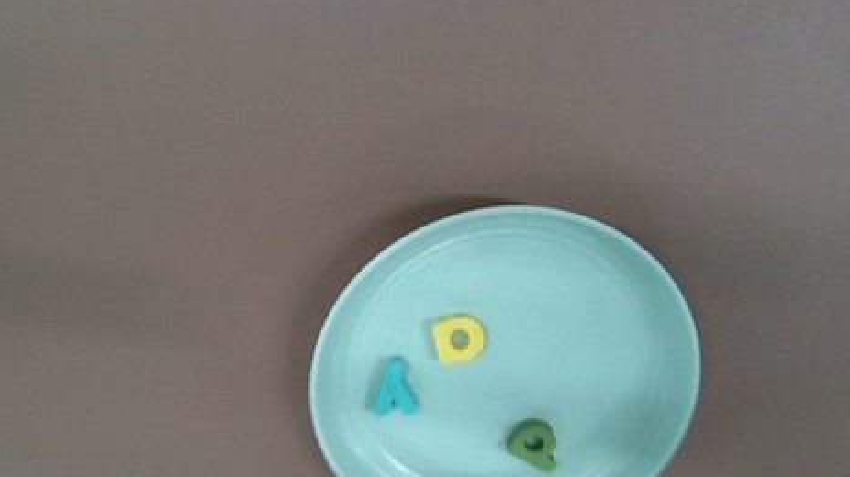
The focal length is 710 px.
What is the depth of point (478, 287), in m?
0.36
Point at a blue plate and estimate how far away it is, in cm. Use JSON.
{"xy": [590, 353], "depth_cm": 37.5}
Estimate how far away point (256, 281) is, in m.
0.36
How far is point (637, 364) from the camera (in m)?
0.37
